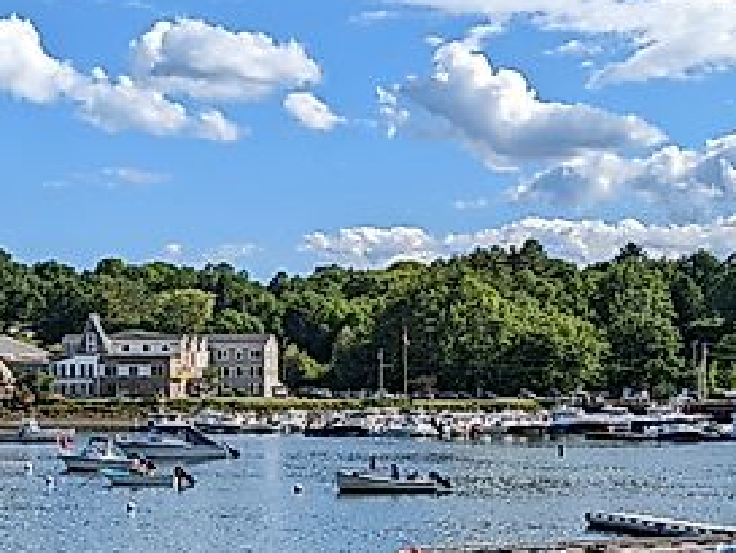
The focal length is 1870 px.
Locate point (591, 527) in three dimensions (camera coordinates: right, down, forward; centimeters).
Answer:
(663, 744, 5505)

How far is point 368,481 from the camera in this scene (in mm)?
73051

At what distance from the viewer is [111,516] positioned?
6397cm

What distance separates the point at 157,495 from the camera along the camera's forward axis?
246ft

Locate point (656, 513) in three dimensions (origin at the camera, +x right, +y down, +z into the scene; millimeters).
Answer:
(9857, 8119, 63424)

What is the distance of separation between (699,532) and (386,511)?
17315 millimetres

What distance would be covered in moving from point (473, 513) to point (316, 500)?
7.89 m

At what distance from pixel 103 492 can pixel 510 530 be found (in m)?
25.5

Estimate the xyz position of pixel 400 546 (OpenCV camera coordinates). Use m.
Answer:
(0.89, 7.43, 51.41)

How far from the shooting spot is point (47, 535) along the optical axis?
5674cm

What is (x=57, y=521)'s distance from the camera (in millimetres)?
61987

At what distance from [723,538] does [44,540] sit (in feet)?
65.2

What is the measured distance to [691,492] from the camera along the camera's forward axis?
2948 inches

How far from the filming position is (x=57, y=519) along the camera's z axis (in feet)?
207

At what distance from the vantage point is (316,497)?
71.4 meters

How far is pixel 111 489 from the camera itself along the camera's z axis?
78802mm

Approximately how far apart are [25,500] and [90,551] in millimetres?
22317

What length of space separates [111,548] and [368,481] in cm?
2218
